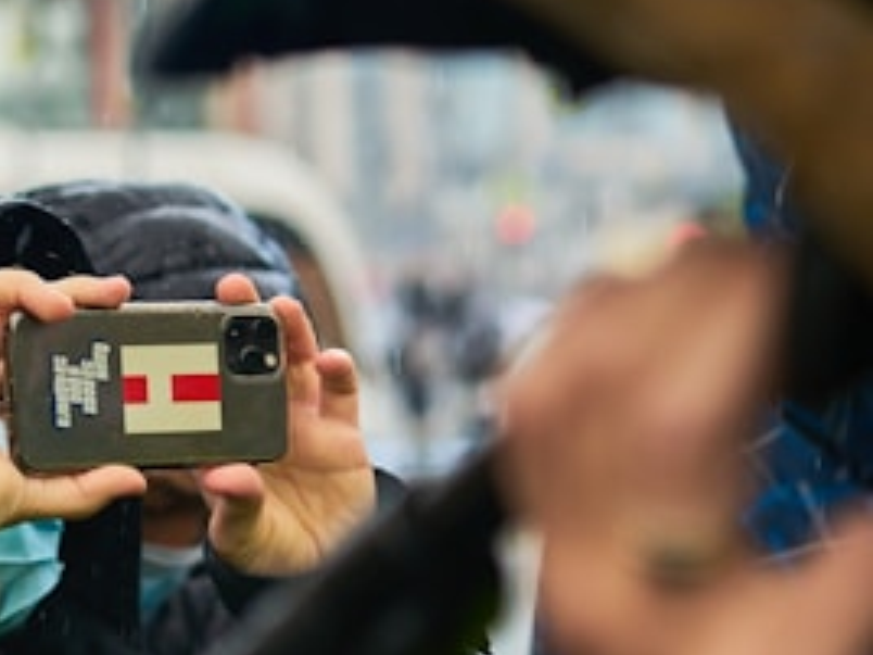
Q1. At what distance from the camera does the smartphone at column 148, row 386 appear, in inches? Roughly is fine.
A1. 88 inches.

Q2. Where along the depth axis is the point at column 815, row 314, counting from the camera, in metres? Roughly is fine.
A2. 1.40 metres.

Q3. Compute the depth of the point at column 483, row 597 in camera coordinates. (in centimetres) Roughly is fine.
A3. 148 centimetres.

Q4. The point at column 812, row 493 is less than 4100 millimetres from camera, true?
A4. Yes.

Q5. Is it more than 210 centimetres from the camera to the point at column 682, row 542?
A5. No.

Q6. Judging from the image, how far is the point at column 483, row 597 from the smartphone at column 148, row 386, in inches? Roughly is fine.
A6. 31 inches.

